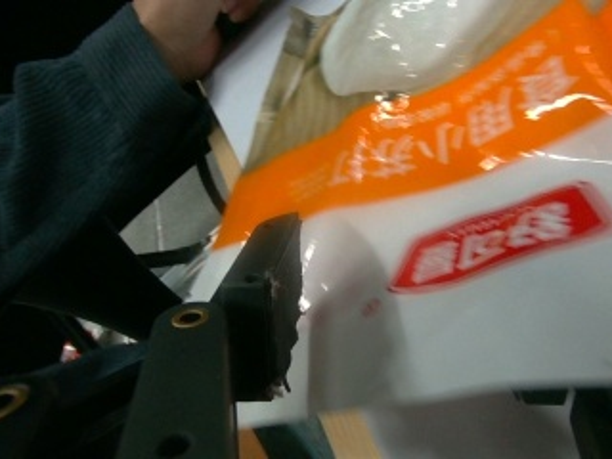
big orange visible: no
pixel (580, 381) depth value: 6.1 centimeters
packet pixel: (530, 287)
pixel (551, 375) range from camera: 6.4 centimeters
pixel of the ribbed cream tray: no ribbed cream tray visible
